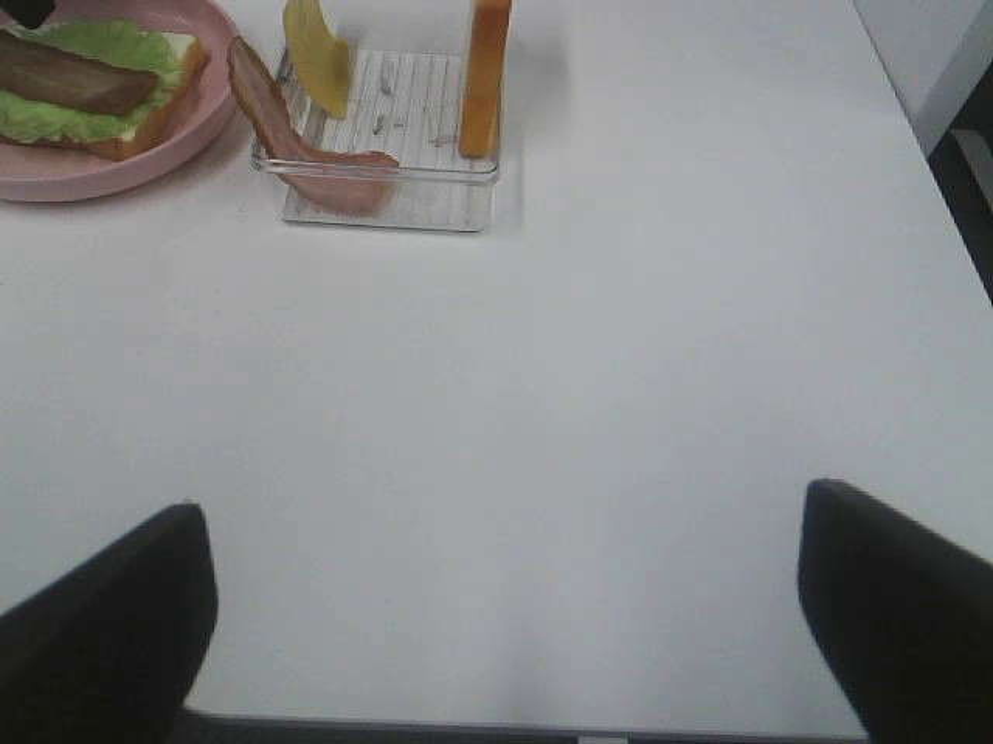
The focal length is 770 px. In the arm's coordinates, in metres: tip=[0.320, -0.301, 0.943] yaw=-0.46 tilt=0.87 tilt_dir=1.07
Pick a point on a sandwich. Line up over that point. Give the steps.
Sandwich: at (95, 86)
Spot straight below the gripper: (455, 685)
Gap right in the image ≈ -0.218 m
Gap up in the image ≈ 0.322 m
Image right, in the arm's axes = (cos(yaw), sin(yaw)) = (cos(-0.46), sin(-0.46)) = (0.896, -0.444)
Image up, in the arm's axes = (-sin(yaw), cos(yaw)) = (0.444, 0.896)
Move = gap right × image right + gap up × image up = -0.218 × (0.896, -0.444) + 0.322 × (0.444, 0.896) = (-0.052, 0.385) m
Target = tip + move = (0.320, -0.301) + (-0.052, 0.385) = (0.268, 0.084) m
Length of the move = √((-0.052)² + 0.385²) = 0.388 m
Already lined up (within 0.02 m)? 0.388 ≥ 0.02, so no
